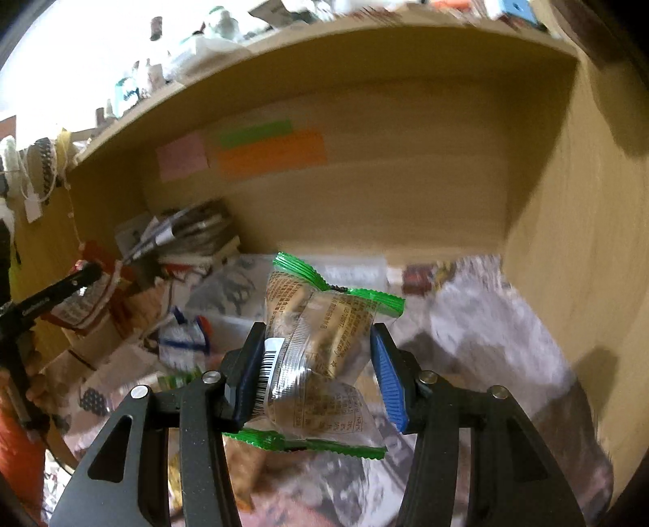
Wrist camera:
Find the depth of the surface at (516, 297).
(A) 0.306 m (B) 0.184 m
(A)
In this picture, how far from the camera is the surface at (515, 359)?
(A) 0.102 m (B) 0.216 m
(B)
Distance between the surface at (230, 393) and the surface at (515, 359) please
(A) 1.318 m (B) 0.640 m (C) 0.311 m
(C)
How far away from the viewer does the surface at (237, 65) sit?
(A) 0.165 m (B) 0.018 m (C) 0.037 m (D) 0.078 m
(A)
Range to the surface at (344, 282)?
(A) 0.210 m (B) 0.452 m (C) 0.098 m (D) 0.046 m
(B)
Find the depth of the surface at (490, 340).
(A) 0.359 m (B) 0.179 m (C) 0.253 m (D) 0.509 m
(C)
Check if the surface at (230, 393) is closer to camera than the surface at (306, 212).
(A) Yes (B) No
(A)
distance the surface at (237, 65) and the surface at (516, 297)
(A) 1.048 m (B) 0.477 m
(B)
